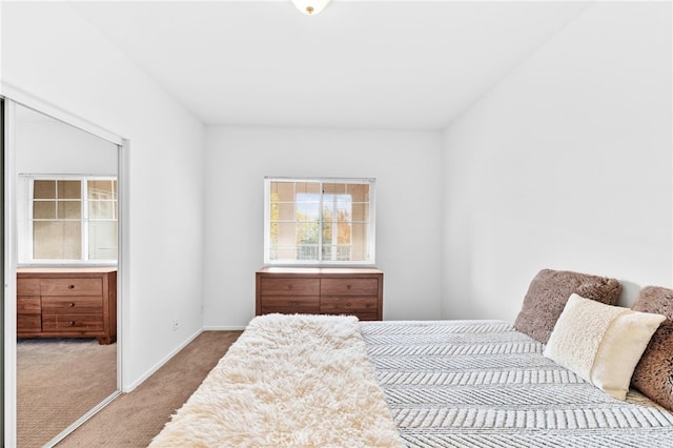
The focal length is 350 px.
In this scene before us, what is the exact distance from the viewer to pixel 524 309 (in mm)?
2240

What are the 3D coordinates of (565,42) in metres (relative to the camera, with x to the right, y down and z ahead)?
(1.44, -1.14, 2.21)

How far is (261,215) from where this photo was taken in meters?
4.38

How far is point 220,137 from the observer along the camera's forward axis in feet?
14.3

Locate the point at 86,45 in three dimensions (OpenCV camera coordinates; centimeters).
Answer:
(-157, -112, 221)

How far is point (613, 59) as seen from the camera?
1.86 metres

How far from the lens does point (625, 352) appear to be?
54.7 inches

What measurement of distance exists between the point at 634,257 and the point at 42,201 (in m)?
3.14

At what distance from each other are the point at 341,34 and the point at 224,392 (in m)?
2.14

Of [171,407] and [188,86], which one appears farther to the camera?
[188,86]

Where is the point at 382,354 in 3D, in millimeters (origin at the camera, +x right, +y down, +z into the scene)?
(231, 660, 1771)

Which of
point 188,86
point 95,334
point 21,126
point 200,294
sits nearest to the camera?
point 21,126

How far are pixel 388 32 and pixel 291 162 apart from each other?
7.71ft

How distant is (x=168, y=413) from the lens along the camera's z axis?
241 centimetres

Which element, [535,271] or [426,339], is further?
[535,271]

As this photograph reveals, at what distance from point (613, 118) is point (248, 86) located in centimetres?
268

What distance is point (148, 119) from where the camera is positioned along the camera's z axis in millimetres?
2994

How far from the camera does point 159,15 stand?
82.8 inches

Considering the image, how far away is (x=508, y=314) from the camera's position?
2883 millimetres

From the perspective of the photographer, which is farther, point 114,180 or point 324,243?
point 324,243

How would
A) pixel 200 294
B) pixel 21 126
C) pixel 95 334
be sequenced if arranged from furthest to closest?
pixel 200 294 → pixel 95 334 → pixel 21 126

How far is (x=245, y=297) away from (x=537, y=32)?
3.83 metres

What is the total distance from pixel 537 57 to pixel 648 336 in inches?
77.0
